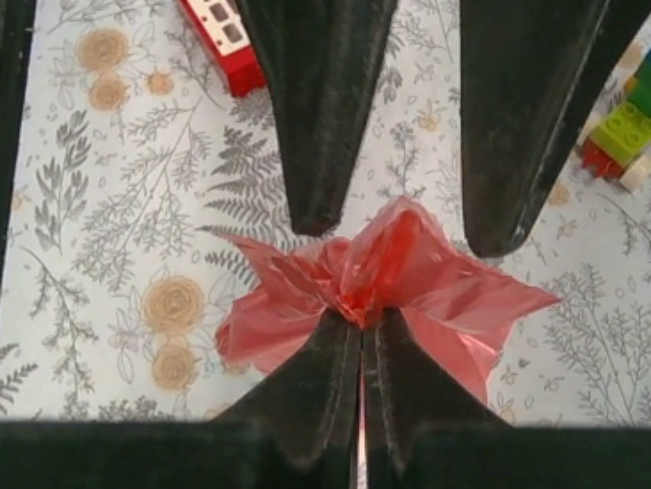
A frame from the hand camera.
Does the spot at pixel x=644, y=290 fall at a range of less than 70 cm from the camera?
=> yes
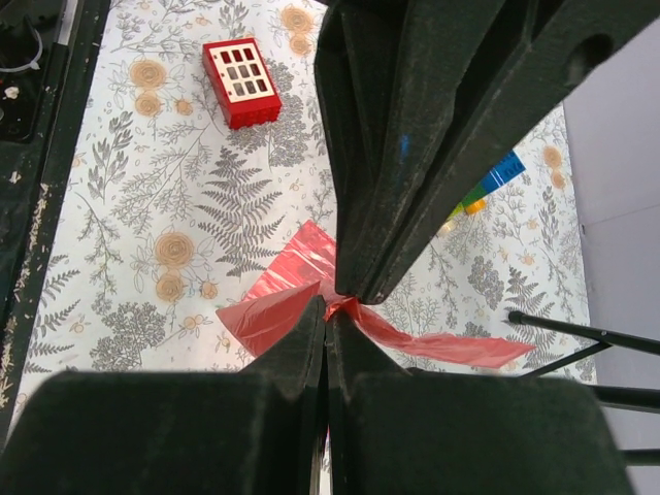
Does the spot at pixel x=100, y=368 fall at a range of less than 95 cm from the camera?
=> yes
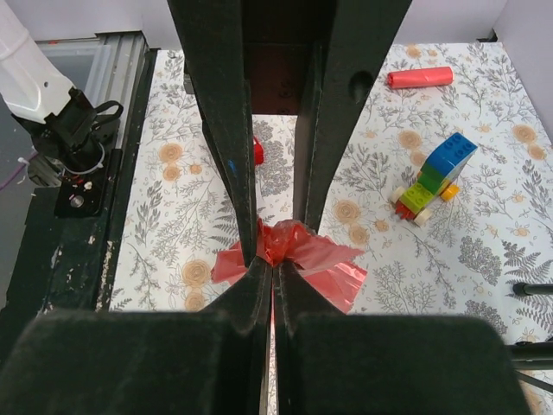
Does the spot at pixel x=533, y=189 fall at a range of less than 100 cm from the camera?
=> yes
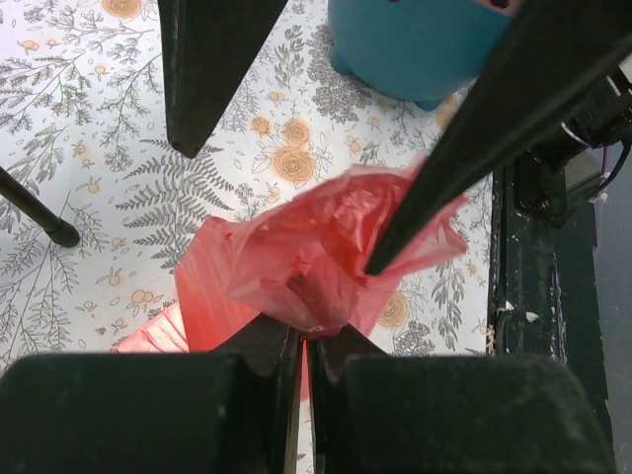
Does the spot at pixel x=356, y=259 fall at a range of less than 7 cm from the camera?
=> no
